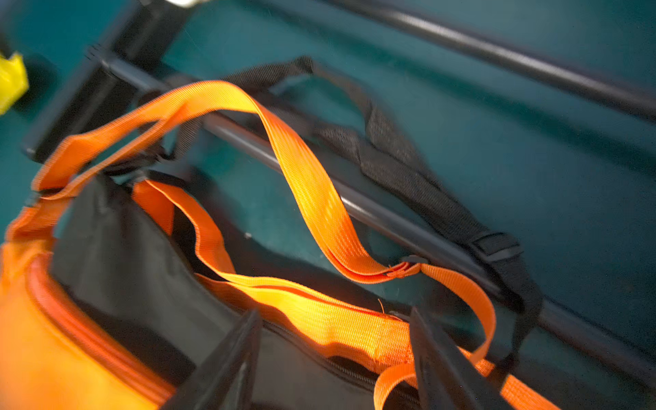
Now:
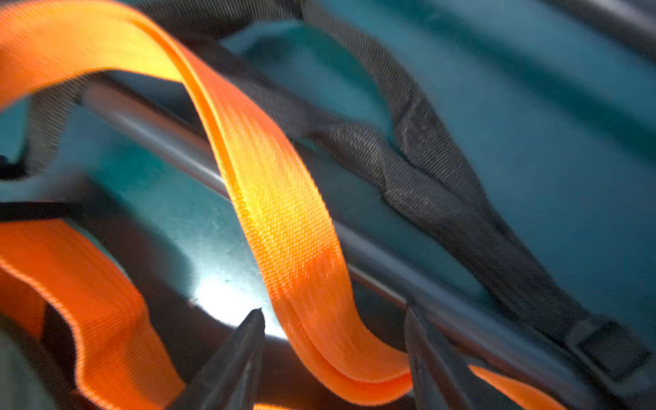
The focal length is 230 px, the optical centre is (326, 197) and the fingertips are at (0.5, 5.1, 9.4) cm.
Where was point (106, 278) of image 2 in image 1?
[205, 216]
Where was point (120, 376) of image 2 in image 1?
[211, 260]
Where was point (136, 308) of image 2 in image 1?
[218, 236]
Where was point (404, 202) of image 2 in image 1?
[372, 170]
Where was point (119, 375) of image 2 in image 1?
[211, 259]
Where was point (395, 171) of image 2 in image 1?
[366, 153]
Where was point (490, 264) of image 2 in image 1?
[429, 208]
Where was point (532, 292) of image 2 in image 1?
[458, 224]
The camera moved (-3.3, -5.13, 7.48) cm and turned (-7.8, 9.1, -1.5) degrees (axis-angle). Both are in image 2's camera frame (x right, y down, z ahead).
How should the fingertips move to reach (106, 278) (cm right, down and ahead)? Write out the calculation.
Same point in image 1: (205, 216)
Lens distortion: small
Corrected for the turn = (205, 216) rotated by (7.8, -9.1, 1.5) degrees = (154, 181)
Shift in y = 181 − 278 = -97 px
Pixels from centre = 181 − 197 = -16 px
Depth = (focal length × move down − pixels from centre × move ahead) ÷ shift = (230 × (-5.13) − (-16) × 7.48) ÷ (-97) = (-1179.9 − (-119.68)) ÷ (-97) = -1060.22 ÷ (-97) = 10.9 cm
Right of the camera ≈ -10.5 cm
Down from the camera ≈ 3.6 cm
From the fingertips = (right, down, depth) − fingertips = (-10.5, 3.6, 10.9) − (0.5, 5.1, 9.4) = (-11.0, -1.5, 1.5) cm
Between the fingers? no
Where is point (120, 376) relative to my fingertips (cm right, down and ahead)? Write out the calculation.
Same point in image 1: (211, 260)
Lens distortion: small
Corrected for the turn = (211, 260) rotated by (7.8, -9.1, 1.5) degrees = (164, 228)
Shift in y = 228 − 376 = -148 px
Pixels from centre = 228 − 197 = 31 px
Depth = (focal length × move down − pixels from centre × move ahead) ÷ shift = (230 × (-5.13) − 31 × 7.48) ÷ (-148) = (-1179.9 − 231.88) ÷ (-148) = -1411.78 ÷ (-148) = 9.5 cm
Right of the camera ≈ -8.6 cm
Down from the camera ≈ 6.9 cm
From the fingertips = (right, down, depth) − fingertips = (-8.6, 6.9, 9.5) − (0.5, 5.1, 9.4) = (-9.1, 1.8, 0.1) cm
Between the fingers? no
